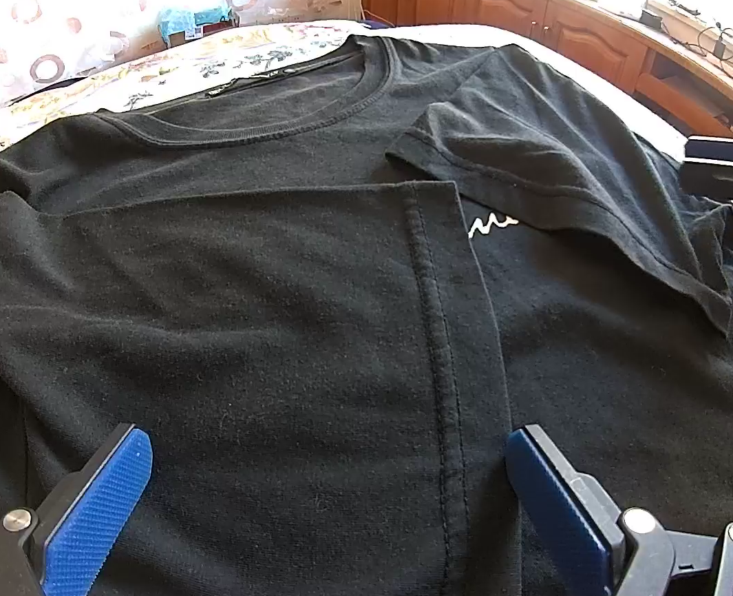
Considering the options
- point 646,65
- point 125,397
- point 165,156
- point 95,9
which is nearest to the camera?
point 125,397

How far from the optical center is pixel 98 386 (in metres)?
0.101

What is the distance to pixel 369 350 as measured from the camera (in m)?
0.121

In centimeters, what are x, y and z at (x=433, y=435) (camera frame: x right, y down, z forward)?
(1.8, 3.6, 10.7)

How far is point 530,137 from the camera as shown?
194mm

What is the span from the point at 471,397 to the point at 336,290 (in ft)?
0.174

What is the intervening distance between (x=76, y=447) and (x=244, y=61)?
1065mm

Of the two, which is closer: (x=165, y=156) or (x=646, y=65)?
(x=165, y=156)

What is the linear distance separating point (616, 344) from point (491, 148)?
0.103m

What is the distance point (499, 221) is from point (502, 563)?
12.4 cm

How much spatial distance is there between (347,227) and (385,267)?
0.90 inches

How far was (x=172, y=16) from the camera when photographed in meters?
1.349

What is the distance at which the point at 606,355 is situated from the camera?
0.423 ft

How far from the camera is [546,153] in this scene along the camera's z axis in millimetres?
172

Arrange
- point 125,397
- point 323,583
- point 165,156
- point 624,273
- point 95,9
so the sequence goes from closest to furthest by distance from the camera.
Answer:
point 323,583
point 125,397
point 624,273
point 165,156
point 95,9

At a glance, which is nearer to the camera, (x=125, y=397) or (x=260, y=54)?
(x=125, y=397)

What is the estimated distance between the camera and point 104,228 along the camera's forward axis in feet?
0.472

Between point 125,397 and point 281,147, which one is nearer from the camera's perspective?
point 125,397

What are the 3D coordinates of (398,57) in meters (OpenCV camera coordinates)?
(0.025, -0.169, 0.266)

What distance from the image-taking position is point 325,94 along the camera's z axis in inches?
8.95

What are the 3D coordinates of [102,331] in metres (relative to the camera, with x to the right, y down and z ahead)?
(-0.078, 0.009, 0.110)

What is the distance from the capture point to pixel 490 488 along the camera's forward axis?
0.324 feet

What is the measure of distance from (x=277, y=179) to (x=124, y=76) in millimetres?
1072
